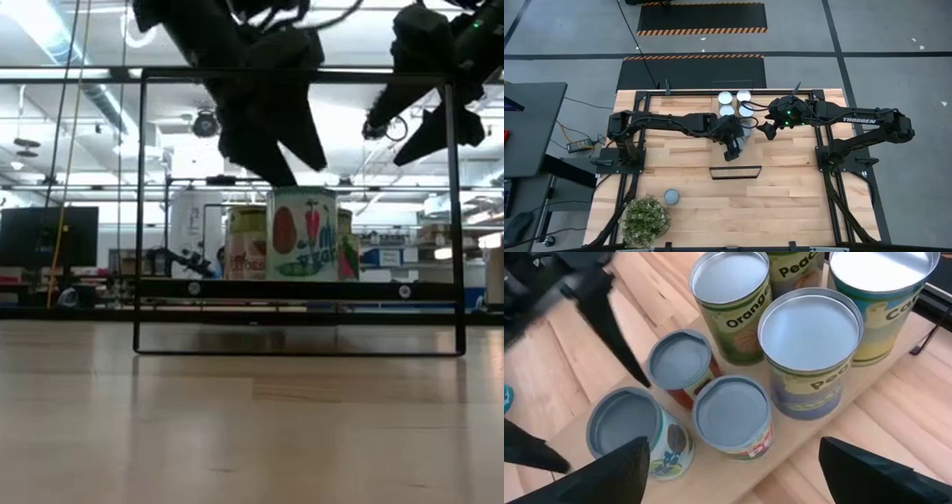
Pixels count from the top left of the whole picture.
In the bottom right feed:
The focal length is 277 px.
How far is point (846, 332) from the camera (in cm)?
18.2
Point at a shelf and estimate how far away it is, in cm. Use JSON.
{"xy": [723, 491], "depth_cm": 25.5}
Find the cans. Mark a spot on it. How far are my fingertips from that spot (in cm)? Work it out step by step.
Where the fingertips would meet: pixel (738, 446), depth ≈ 10.9 cm
Cans: pixel (809, 346), depth ≈ 18.5 cm
Ahead = object depth − fingertip depth = 18.5 − 10.9 = 7.6 cm
Right of the fingertips ≈ 5.5 cm
Down from the fingertips ≈ -5.4 cm
Distance = √(ahead² + right² + down²) = √(7.6² + 5.5² + (-5.4)²) = 10.8 cm
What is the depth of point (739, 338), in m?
0.258
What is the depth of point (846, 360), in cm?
17.8
